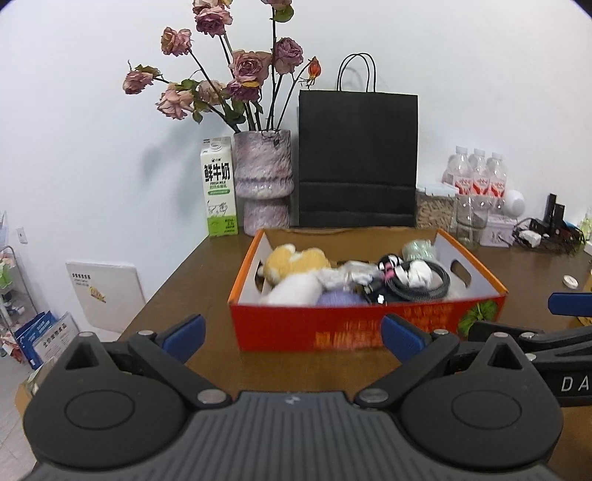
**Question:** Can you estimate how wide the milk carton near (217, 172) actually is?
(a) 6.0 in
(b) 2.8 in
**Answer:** (b) 2.8 in

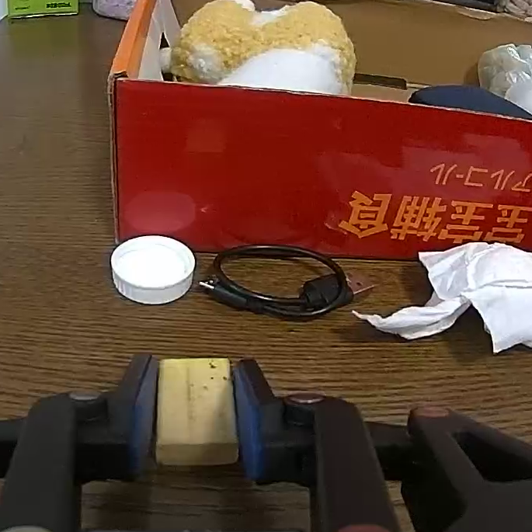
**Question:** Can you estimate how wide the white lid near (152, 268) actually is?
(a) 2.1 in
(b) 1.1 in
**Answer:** (b) 1.1 in

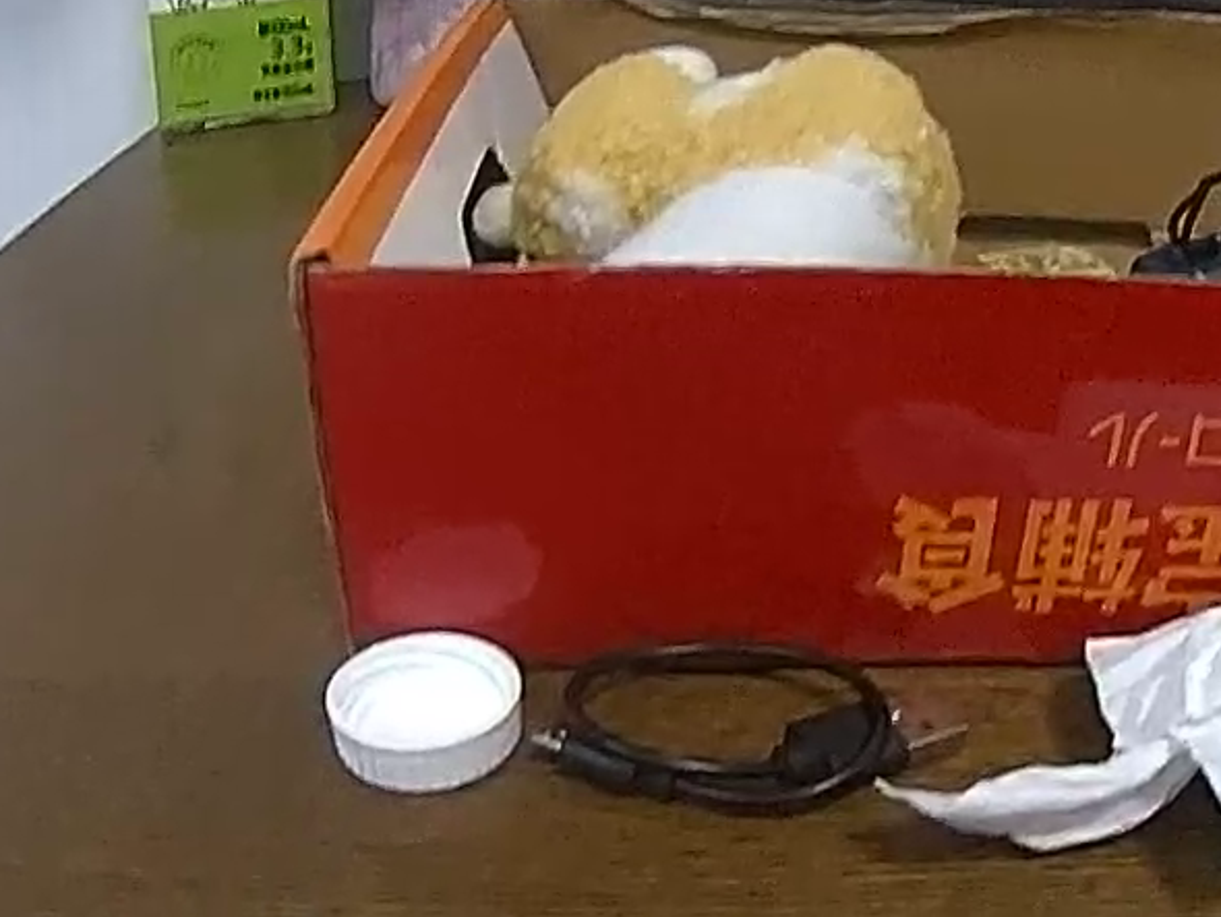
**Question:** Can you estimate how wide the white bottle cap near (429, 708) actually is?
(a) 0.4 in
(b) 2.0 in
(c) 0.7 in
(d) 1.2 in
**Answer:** (d) 1.2 in

